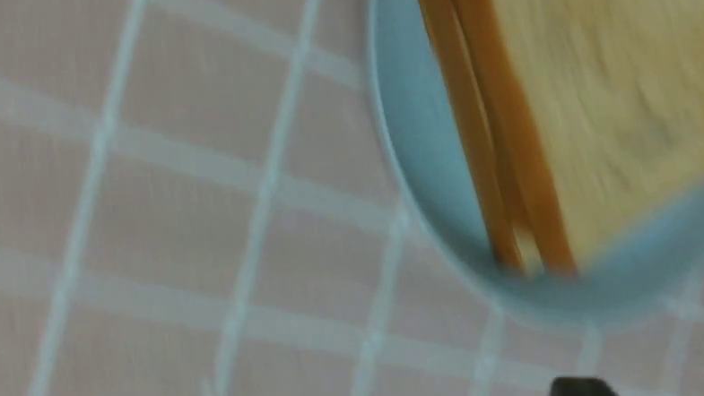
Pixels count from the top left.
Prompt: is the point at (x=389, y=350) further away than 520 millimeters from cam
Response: no

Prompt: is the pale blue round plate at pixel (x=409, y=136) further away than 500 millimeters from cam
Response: no

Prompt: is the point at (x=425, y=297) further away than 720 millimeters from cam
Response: no

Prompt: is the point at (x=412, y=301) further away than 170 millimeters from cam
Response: yes

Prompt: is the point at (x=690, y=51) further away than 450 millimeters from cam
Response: no

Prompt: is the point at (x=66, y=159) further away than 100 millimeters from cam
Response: yes

